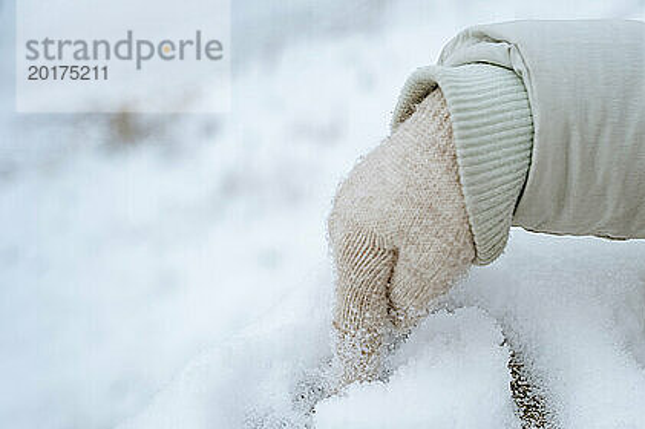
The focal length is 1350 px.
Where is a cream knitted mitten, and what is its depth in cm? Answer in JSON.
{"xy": [396, 236], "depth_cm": 68.1}
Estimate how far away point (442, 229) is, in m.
0.678
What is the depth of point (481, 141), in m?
0.669
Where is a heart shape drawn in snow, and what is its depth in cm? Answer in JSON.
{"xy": [412, 417], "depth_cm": 70.0}
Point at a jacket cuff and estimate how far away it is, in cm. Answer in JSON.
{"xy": [481, 141], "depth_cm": 66.9}
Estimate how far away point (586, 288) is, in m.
0.783
